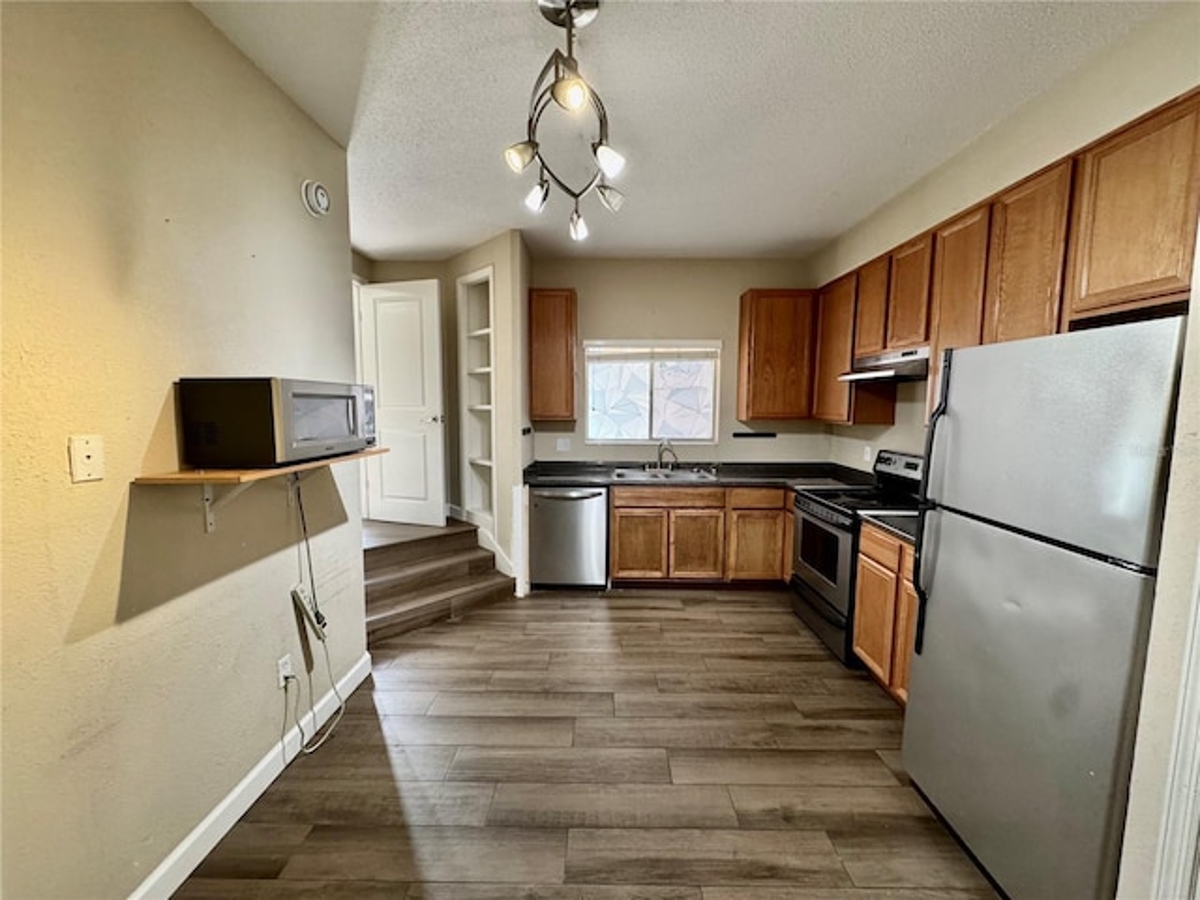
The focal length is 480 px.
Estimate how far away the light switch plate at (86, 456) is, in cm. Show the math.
Edges: (86, 435), (86, 483)
Actual size ≈ 12.0 cm
Size in the image = 483 - 435 = 48 px
Distance from the camera = focal length * actual size / size in the image = 480 * 12.0 / 48 = 120.0 cm
